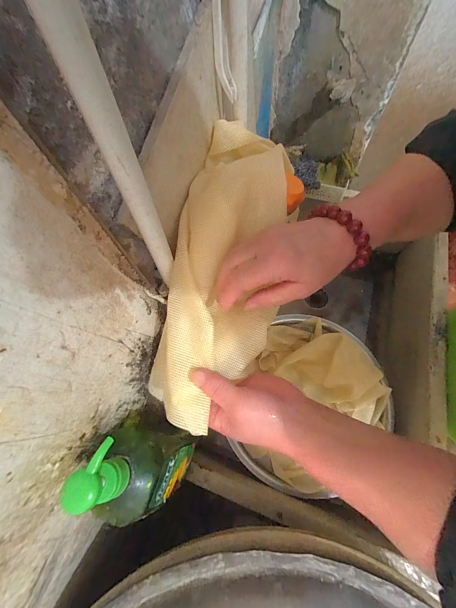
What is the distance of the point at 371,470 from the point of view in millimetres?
196

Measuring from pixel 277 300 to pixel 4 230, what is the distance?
0.201 meters

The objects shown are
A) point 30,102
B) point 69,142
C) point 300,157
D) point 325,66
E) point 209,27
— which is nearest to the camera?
point 30,102

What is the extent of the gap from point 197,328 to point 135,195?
133mm

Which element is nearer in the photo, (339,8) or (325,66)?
(339,8)

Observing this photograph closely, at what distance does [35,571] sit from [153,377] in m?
0.209

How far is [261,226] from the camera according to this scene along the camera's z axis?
0.266m

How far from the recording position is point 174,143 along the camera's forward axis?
0.813ft

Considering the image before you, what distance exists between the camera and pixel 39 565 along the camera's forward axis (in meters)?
0.253

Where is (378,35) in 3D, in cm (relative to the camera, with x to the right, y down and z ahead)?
(26.7, -47.7, 44.5)

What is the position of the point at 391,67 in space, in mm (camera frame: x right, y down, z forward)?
(308, -446, 473)

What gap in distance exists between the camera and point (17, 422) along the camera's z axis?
0.177m

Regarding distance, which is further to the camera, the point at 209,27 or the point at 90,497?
the point at 209,27

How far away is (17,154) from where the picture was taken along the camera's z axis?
0.127 meters

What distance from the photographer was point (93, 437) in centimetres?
27.5

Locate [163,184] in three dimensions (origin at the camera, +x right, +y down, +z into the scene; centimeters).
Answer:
(-6.5, -12.0, 25.1)

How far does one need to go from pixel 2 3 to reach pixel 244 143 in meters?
0.241

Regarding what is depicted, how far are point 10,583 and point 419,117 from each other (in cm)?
119.2

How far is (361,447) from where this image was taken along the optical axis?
0.207 m

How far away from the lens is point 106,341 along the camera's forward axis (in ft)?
0.804

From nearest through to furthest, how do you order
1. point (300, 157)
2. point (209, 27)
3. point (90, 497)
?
1. point (90, 497)
2. point (209, 27)
3. point (300, 157)

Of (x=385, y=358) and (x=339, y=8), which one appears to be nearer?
(x=339, y=8)

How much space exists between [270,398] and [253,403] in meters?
0.019
